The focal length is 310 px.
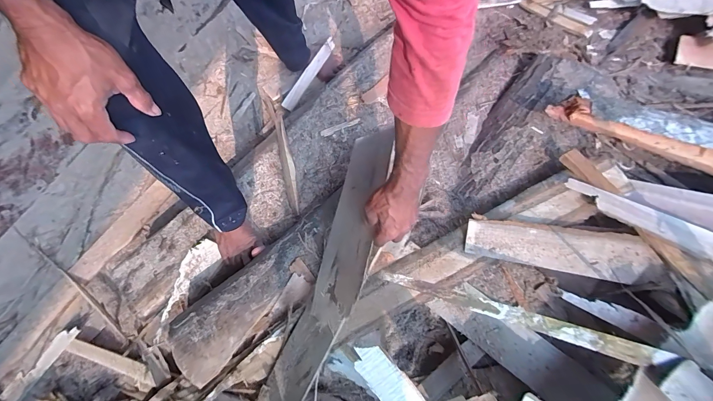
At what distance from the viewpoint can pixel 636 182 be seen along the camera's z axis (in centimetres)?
58.1

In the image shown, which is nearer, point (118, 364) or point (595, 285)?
point (595, 285)

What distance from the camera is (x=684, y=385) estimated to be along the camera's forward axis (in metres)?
0.396

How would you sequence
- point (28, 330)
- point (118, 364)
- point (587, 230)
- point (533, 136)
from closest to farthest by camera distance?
point (587, 230) < point (533, 136) < point (118, 364) < point (28, 330)

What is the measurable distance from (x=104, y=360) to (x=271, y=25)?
3.134ft

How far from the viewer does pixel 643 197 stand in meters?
0.564

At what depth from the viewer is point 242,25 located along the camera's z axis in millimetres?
1151

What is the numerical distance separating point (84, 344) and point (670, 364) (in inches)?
47.60

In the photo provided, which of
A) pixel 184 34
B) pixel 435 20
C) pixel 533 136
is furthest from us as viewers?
pixel 184 34

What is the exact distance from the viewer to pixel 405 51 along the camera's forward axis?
0.330 meters

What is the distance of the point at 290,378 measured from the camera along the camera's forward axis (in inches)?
21.28

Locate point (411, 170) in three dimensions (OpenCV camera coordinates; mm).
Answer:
(75, -41, 427)

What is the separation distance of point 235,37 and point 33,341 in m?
1.139

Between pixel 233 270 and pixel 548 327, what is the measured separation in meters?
0.634

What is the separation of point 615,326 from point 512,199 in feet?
0.829

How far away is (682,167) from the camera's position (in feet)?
1.962

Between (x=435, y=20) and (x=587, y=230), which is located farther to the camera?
(x=587, y=230)

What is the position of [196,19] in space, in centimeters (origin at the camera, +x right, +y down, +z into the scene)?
(-58.7, -66.5, 114.3)

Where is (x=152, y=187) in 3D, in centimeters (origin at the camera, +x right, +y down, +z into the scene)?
(-66.2, -4.3, 101.1)

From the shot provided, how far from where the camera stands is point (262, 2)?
2.439 feet

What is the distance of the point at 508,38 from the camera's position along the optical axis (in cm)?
86.3

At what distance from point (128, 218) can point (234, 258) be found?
19.68 inches

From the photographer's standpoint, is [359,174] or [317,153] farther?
[317,153]
